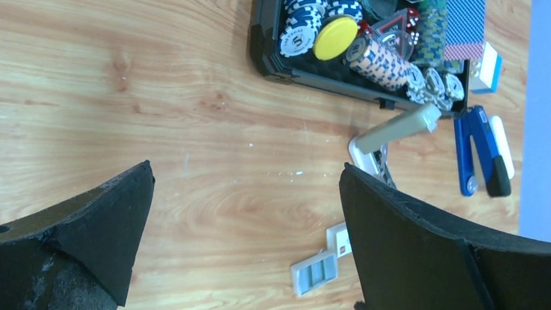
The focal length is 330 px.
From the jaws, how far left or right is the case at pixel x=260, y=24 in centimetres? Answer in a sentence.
The TCP must translate sideways to align with the case at pixel x=260, y=24, by 1.1 cm to the right.
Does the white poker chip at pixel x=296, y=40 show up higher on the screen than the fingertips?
Yes.
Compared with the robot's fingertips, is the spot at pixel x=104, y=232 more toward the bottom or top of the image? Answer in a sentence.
The spot at pixel x=104, y=232 is nearer the bottom of the image than the robot's fingertips.
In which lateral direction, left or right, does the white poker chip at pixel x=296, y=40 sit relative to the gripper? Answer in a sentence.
To bring the tool in line with the white poker chip at pixel x=296, y=40, nudge it right.
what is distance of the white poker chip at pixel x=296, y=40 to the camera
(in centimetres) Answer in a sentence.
The white poker chip at pixel x=296, y=40 lies at roughly 31.0 cm from the camera.
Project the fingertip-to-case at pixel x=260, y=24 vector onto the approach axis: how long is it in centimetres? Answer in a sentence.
The gripper's remaining advance to be level with the case at pixel x=260, y=24 is 19.0 cm.
